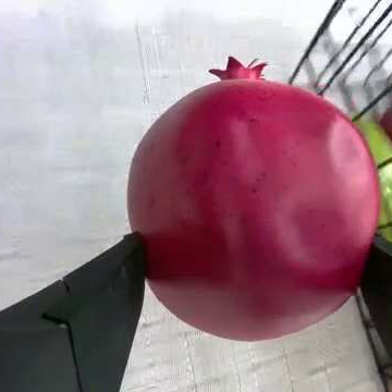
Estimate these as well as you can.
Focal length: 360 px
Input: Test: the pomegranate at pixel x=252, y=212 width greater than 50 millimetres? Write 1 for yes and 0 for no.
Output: 1
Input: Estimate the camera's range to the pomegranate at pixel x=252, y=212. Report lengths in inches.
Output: About 3.2 inches
